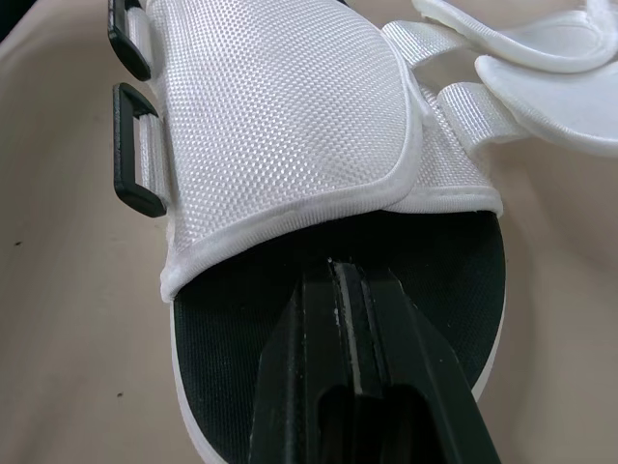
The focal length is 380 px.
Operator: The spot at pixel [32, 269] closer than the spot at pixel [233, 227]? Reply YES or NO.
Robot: NO
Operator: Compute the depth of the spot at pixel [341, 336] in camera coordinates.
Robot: 63 millimeters
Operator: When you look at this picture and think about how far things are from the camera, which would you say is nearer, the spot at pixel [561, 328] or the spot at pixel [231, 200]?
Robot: the spot at pixel [231, 200]
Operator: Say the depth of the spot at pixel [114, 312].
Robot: 118 millimeters
